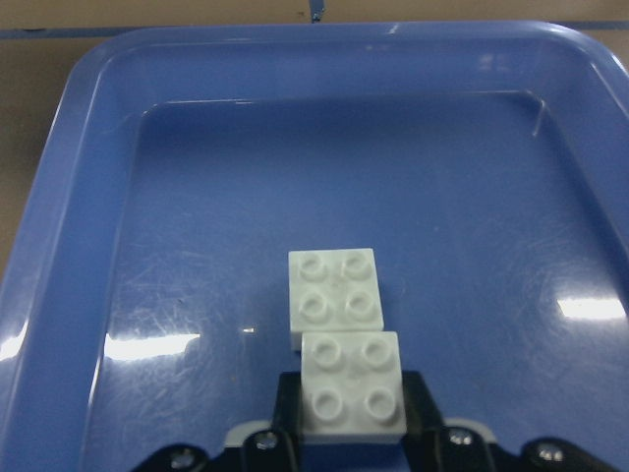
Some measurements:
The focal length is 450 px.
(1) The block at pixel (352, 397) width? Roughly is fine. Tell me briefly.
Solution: Somewhere near 30 mm.
